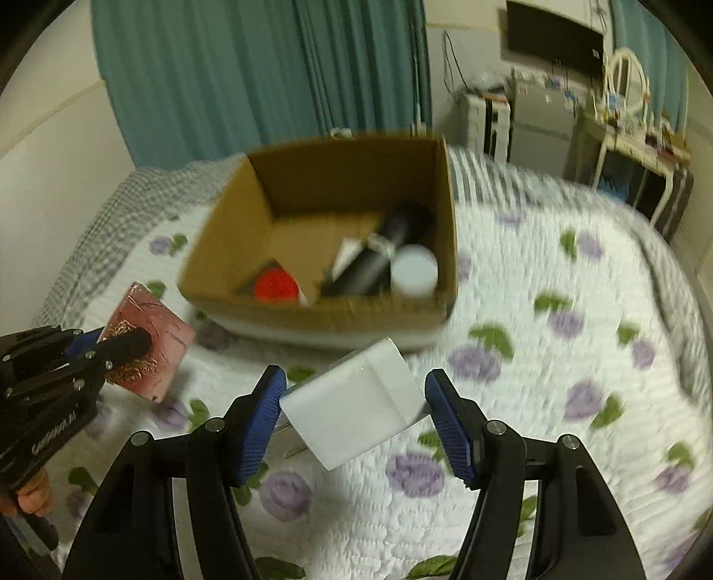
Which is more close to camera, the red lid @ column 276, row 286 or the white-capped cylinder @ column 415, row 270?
The white-capped cylinder, it seems.
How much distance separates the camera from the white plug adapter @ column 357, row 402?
Somewhere near 10.0 centimeters.
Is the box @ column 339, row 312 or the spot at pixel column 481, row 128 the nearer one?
The box @ column 339, row 312, I think.
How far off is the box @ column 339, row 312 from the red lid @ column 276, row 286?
7.0 centimeters
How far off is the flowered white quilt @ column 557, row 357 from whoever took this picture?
Close to 20.5 centimeters.
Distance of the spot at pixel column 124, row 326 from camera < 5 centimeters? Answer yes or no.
No.
